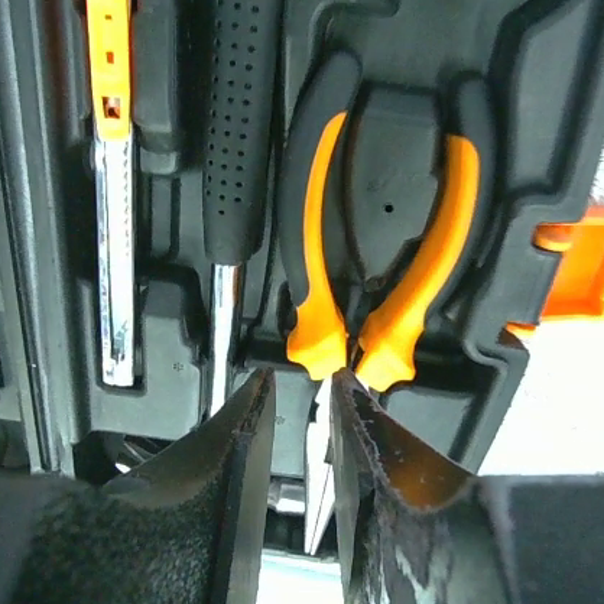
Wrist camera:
How far would my fingertips travel in a straight line to get to the black tool case at (541, 29)? [mm] No need to be exact.
I'd put it at 105 mm.

After going 10 mm forward, am I still short of the pliers at (317, 343)?
Yes.

How big is the sideways gap from the hand to the pliers at (317, 343), and which way? [mm] No need to be exact.
5 mm right.

